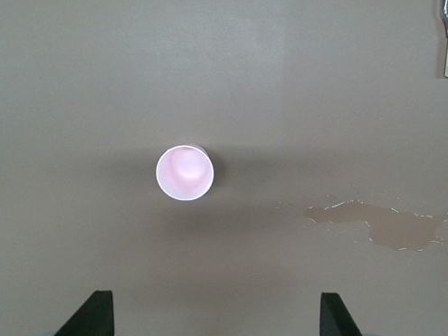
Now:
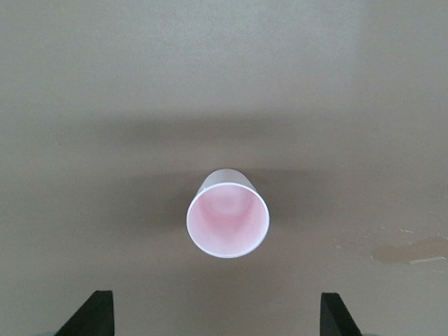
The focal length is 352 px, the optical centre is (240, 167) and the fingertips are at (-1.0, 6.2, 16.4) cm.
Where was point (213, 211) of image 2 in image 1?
[177, 170]
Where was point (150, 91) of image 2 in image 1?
[136, 87]
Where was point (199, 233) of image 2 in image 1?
[166, 183]
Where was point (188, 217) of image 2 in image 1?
[157, 170]
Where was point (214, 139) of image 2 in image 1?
[182, 123]
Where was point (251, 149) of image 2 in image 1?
[208, 130]
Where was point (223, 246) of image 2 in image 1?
[182, 193]
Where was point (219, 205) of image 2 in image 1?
[181, 166]
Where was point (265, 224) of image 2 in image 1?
[209, 175]
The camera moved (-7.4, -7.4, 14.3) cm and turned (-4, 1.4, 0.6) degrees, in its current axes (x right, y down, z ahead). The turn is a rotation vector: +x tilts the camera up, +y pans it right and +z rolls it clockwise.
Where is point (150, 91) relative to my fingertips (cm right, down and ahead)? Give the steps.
Match in image 1: (136, 87)
Lens distortion: small
With the camera's turn undone = (136, 87) rotated by (4, -1.4, -0.6) degrees = (124, 61)
Shift in y = 61 - 91 = -30 px
Pixels from centre = 61 - 167 = -106 px
Depth = (focal length * move down - pixels from centre * move ahead) / shift = (352 * (-7.4) - (-106) * 14.3) / (-30) = (-2604.8 - (-1515.8)) / (-30) = -1089 / (-30) = 36.3 cm
Right of the camera ≈ -9.4 cm
Down from the camera ≈ -8.0 cm
Offset = (right, down, depth) - fingertips = (-9.4, -8.0, 36.3) - (-1.0, 6.2, 16.4) = (-8.4, -14.2, 19.9) cm
Would closing now pinch that exact spot? no
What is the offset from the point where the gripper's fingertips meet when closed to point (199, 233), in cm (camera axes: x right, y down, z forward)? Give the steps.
Match in image 1: (166, 183)
Lens distortion: small
With the camera's turn undone = (166, 183) rotated by (4, -1.4, -0.6) degrees = (157, 159)
Shift in y = 159 - 233 = -74 px
Pixels from centre = 159 - 167 = -8 px
Depth = (focal length * move down - pixels from centre * move ahead) / shift = (352 * (-7.4) - (-8) * 14.3) / (-74) = (-2604.8 - (-114.4)) / (-74) = -2490.4 / (-74) = 33.7 cm
Right of the camera = (x - centre x) * depth / focal length = (199 - 240) * 33.7 / 352 = -3.9 cm
Down from the camera = (y - centre y) * depth / focal length = (233 - 167) * 33.7 / 352 = 6.3 cm
Offset = (right, down, depth) - fingertips = (-3.9, 6.3, 33.7) - (-1.0, 6.2, 16.4) = (-2.9, 0.1, 17.3) cm
Would closing now pinch that exact spot? no
